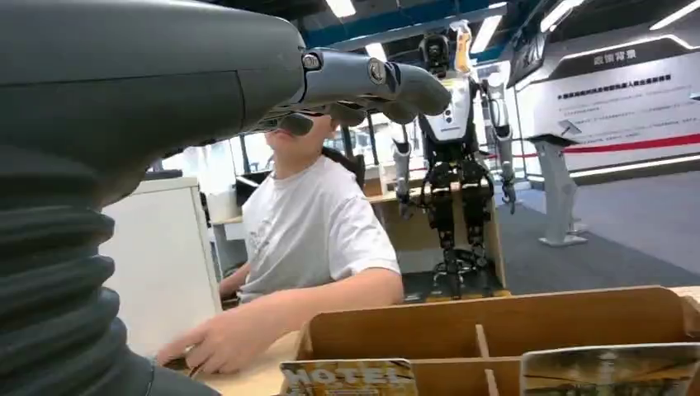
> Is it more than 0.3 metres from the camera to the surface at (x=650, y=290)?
no
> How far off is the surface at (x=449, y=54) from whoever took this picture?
about 1.23 metres
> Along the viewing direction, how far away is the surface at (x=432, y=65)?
about 1.25 metres
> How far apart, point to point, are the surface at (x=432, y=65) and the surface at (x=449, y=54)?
about 0.07 metres
